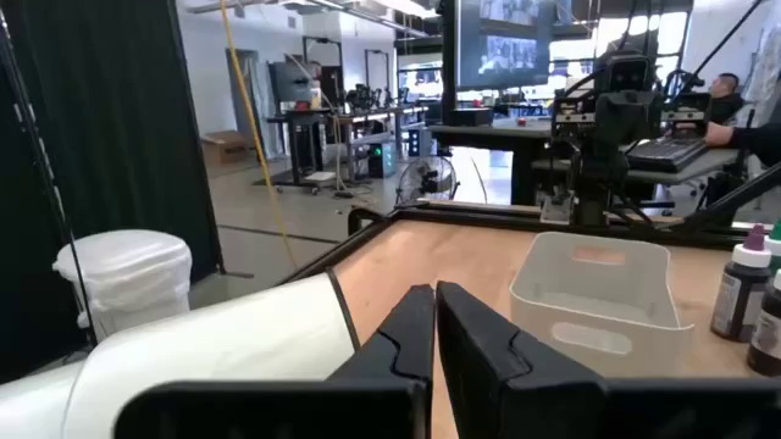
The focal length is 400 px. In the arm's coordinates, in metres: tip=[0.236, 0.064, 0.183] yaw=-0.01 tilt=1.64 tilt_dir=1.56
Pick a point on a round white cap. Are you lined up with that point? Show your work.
Round white cap: at (752, 257)
Spot straight below the gripper: below the picture
Offset right in the picture ≈ 0.330 m
Offset up in the picture ≈ 0.250 m
Picture right, in the arm's axes = (cos(yaw), sin(yaw)) = (cos(-0.01), sin(-0.01)) = (1.000, -0.010)
Picture up, in the arm's axes = (-sin(yaw), cos(yaw)) = (0.010, 1.000)
Move = offset right × picture right + offset up × picture up = 0.330 × (1.000, -0.010) + 0.250 × (0.010, 1.000) = (0.333, 0.247) m
New position = tip + move = (0.236, 0.064) + (0.333, 0.247) = (0.569, 0.311) m
Length of the move = √(0.333² + 0.247²) = 0.415 m
Lined up (within 0.02 m)? 0.415 ≥ 0.02, so no
